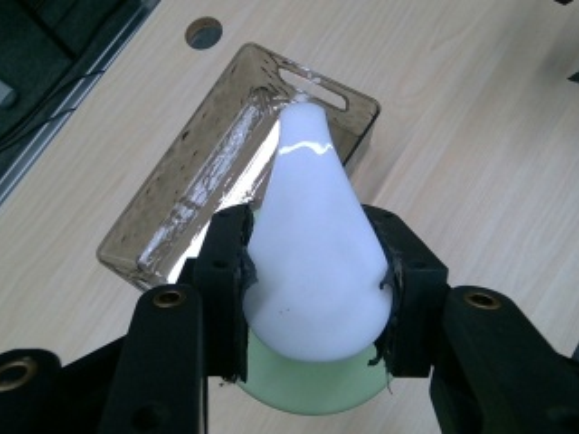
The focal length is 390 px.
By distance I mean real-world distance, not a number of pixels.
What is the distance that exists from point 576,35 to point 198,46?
440mm

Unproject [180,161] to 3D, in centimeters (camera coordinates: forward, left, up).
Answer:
(40.3, 11.4, 5.7)

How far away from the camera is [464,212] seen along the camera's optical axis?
410 millimetres

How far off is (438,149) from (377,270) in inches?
15.00

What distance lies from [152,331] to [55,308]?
17.44 inches

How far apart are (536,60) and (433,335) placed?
48.4 centimetres

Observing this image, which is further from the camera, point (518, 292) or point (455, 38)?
point (455, 38)

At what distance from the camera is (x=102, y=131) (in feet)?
1.565

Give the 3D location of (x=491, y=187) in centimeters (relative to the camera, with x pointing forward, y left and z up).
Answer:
(41.5, -20.7, 3.1)

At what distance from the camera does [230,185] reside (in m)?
0.439

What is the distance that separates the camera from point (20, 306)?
428 mm

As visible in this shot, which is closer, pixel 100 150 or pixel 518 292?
pixel 518 292

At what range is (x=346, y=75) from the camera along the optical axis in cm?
46.3

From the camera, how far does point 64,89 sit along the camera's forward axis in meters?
1.289

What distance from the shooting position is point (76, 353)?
0.408 meters

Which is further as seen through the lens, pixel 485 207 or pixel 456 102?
pixel 456 102

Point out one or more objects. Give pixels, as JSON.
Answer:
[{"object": "clear bin", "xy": [237, 154]}]

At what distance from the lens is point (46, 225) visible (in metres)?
0.451
